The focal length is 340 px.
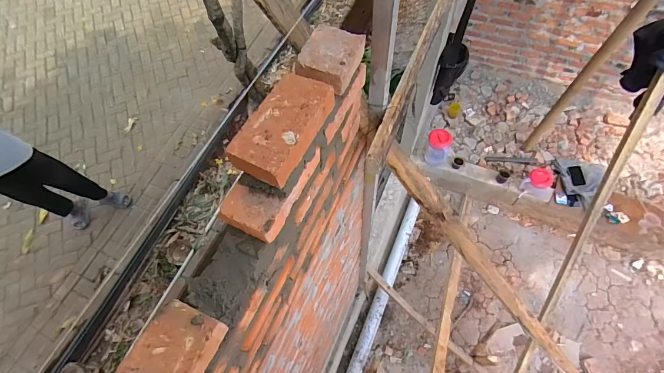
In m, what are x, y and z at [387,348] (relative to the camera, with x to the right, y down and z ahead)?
(0.355, 1.035, 2.192)

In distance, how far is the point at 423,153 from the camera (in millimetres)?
2553

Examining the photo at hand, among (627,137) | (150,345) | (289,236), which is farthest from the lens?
(627,137)

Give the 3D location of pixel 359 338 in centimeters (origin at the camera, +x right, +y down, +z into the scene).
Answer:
(17.4, 94.9, 214.1)

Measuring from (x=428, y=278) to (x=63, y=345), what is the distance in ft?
7.75

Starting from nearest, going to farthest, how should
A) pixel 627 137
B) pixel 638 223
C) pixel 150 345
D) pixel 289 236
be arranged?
pixel 150 345 → pixel 289 236 → pixel 627 137 → pixel 638 223

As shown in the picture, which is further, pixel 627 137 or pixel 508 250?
pixel 508 250

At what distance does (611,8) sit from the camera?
6.899 feet

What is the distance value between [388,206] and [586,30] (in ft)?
5.60

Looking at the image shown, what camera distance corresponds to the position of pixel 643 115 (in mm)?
1329

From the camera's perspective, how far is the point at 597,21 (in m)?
2.17

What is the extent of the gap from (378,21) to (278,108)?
239mm

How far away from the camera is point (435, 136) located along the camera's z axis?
2238 millimetres

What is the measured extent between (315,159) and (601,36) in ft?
8.60

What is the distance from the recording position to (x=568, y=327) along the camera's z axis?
211.7cm

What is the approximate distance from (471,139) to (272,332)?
2.35m

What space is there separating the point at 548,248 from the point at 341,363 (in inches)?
63.10

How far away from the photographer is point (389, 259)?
92.97 inches

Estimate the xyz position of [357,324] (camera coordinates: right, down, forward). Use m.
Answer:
(0.164, 0.883, 2.196)

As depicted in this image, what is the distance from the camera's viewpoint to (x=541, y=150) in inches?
97.12

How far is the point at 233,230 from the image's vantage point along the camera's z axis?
1.602 feet

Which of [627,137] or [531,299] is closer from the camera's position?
[627,137]
